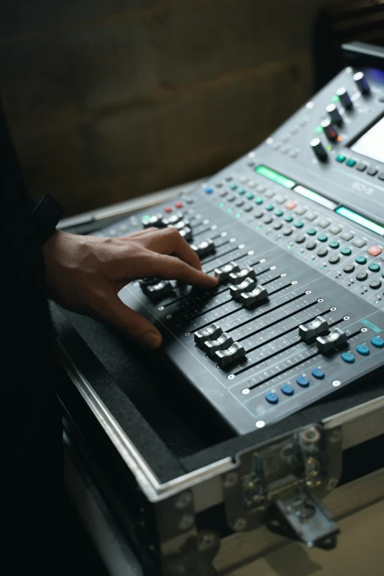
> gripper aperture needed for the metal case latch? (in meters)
0.108
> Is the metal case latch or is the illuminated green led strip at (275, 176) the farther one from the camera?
illuminated green led strip
